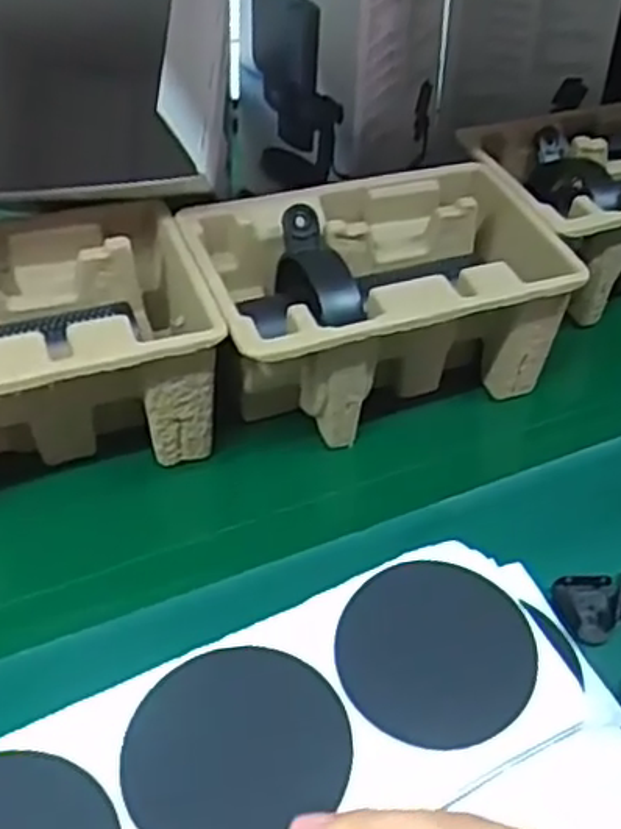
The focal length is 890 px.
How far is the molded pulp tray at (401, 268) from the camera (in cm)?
58.5
